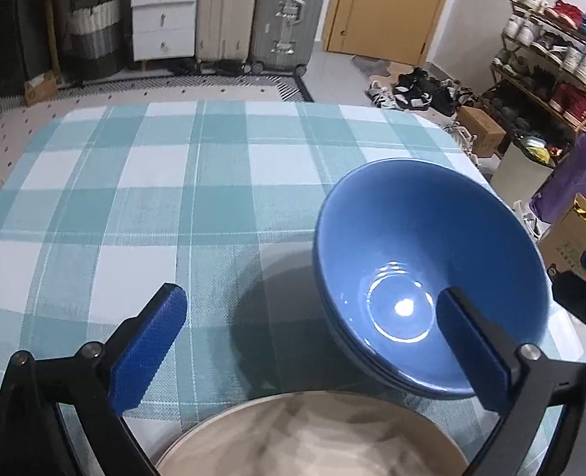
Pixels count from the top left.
What's the distance between the surface at 156,253 and the surface at 130,140 in mm?
Somewhere around 217mm.
Say the depth of the surface at 455,411. I need it in mm.
Its depth is about 227mm.
Say whether the surface at 176,254 is located less than 100mm from the camera that shot this. Reply YES or NO.
NO
nearer the camera? the surface at 417,35 or the surface at 240,437
The surface at 240,437 is in front.
please estimate depth for the surface at 130,140
I need it in mm.
About 391mm from the camera.
I want to know how far the surface at 441,205 is from the camera. I need it in mm.
Roughly 250mm.
